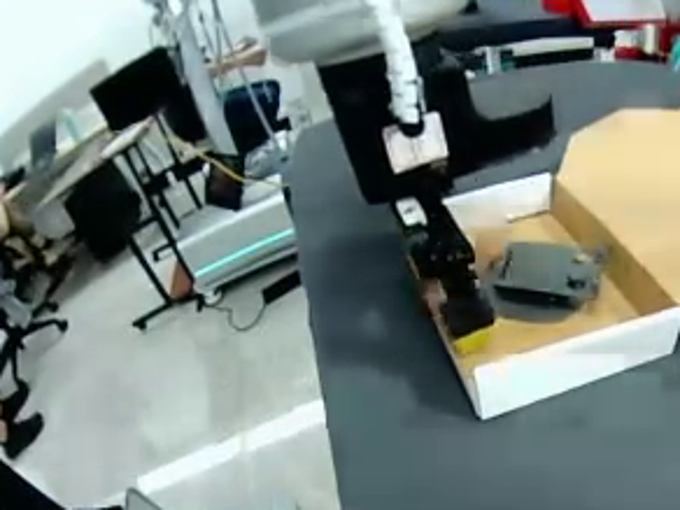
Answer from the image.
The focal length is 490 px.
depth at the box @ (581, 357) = 25.5 cm
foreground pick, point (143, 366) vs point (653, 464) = point (653, 464)
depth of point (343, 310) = 40.7 cm
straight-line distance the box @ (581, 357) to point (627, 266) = 9.8 cm
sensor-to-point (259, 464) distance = 124.3 cm
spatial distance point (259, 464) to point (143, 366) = 83.4 cm
